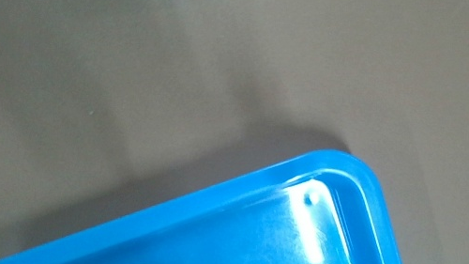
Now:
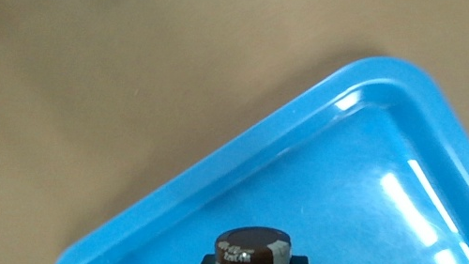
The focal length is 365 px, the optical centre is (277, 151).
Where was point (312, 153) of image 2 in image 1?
[257, 213]
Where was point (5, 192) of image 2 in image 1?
out of view
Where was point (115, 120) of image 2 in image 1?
[58, 136]
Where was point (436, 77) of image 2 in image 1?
[378, 170]
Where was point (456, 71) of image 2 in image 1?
[394, 169]
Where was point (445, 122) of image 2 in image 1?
[379, 220]
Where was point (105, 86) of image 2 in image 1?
[55, 98]
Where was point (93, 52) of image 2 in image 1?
[50, 57]
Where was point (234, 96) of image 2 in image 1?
[195, 142]
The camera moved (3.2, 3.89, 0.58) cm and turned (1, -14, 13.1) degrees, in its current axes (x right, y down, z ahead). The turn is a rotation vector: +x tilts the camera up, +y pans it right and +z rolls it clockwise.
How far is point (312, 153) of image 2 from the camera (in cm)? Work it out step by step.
Same point in image 1: (257, 213)
Lens distortion: small
With the camera's turn undone = (257, 213) rotated by (-1, 14, -13.1) degrees = (362, 214)
Disparity in y = 214 - 153 = 61 px
Pixels from centre = 214 - 151 = 63 px
Depth = (focal length · move down - pixels from centre · move ahead) / disparity = (365 · 3.89 - 63 · 0.58) / 61 = (1419.85 - 36.54) / 61 = 1383.31 / 61 = 22.7 cm
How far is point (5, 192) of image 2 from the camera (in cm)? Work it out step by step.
Same point in image 1: out of view, so can't triangulate
Depth ≈ 25.2 cm
